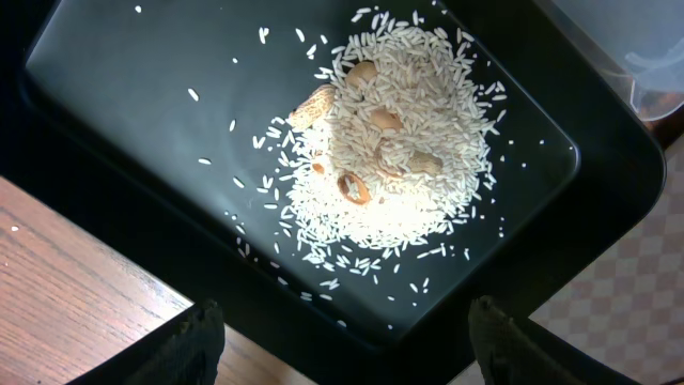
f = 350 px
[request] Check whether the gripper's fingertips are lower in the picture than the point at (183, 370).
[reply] No.
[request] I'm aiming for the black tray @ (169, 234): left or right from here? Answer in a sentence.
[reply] I'd say left.
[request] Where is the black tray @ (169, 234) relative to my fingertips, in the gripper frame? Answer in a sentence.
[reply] It's 8.9 centimeters to the left, 2.5 centimeters down and 7.8 centimeters forward in the gripper's frame.
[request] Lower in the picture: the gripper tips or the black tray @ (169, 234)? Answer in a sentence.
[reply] The gripper tips are lower in the picture.
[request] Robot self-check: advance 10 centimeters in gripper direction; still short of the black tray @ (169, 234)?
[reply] No
